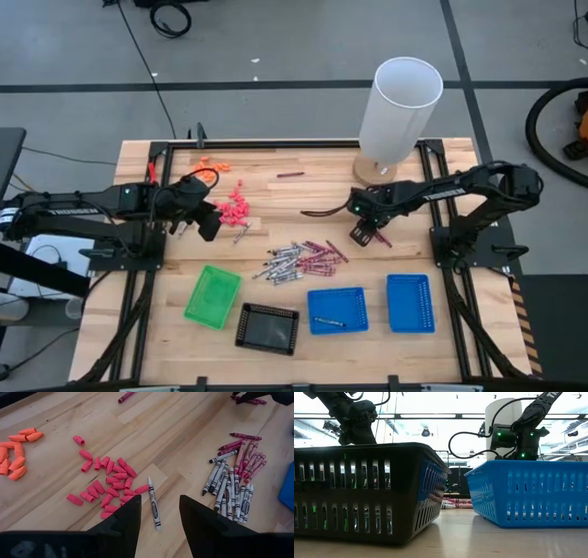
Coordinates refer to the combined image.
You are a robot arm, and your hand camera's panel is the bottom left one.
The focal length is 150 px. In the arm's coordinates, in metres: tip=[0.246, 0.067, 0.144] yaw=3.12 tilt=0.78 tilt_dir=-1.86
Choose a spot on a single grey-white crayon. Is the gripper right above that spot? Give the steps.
Single grey-white crayon: pixel (154, 502)
Where the gripper would land: (131, 523)
Gap right in the image ≈ 0.037 m
Gap up in the image ≈ 0.034 m
Image right, in the arm's axes = (cos(yaw), sin(yaw)) = (cos(3.12), sin(3.12)) = (-1.000, 0.022)
Image up, in the arm's axes = (-sin(yaw), cos(yaw)) = (-0.022, -1.000)
Move = gap right * image right + gap up * image up = 0.037 * (-1.000, 0.022) + 0.034 * (-0.022, -1.000) = (-0.038, -0.033) m
Target = tip + move = (0.246, 0.067) + (-0.038, -0.033) = (0.208, 0.034) m
Distance to move = sqrt((-0.038)^2 + (-0.033)^2) = 0.050 m
Lined up (within 0.02 m)? 0.050 >= 0.02, so no
